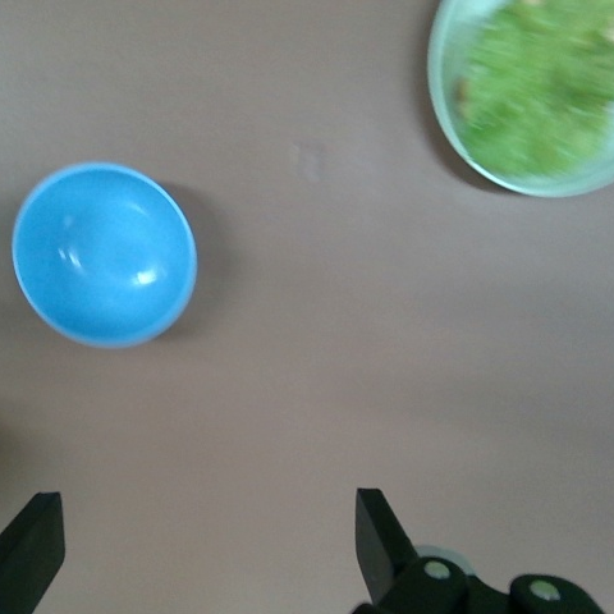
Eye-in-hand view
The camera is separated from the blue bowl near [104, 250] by 0.410 m.
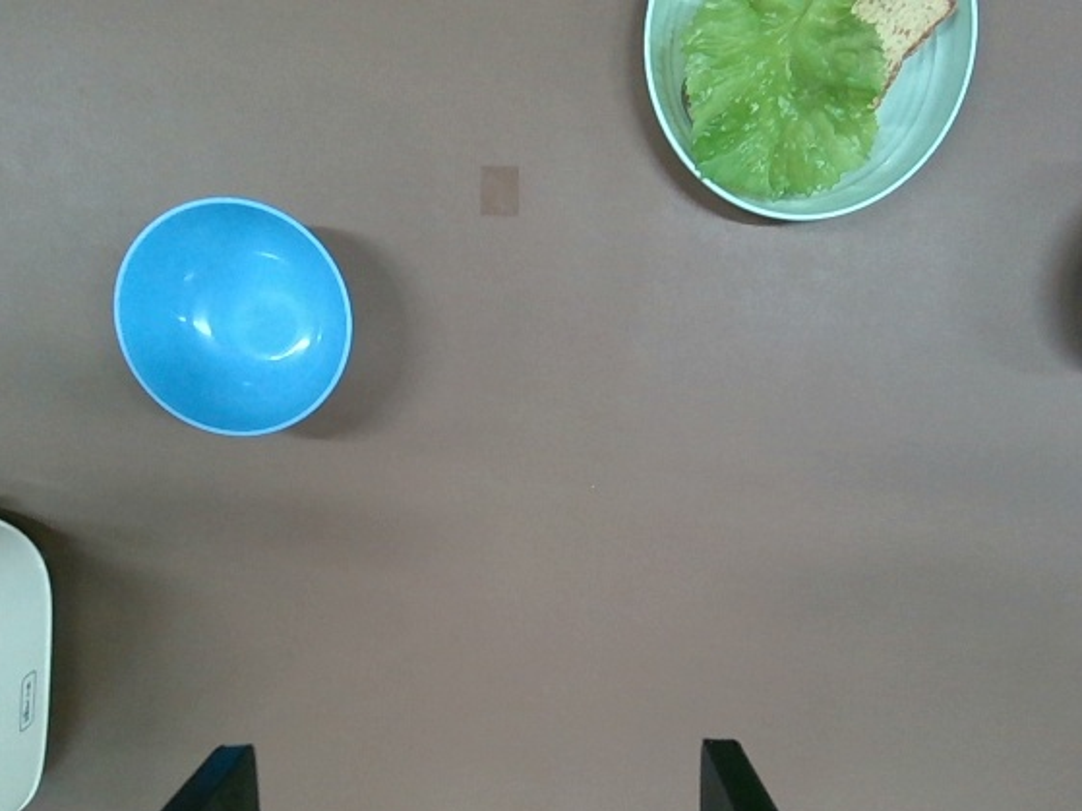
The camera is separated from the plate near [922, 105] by 0.461 m.
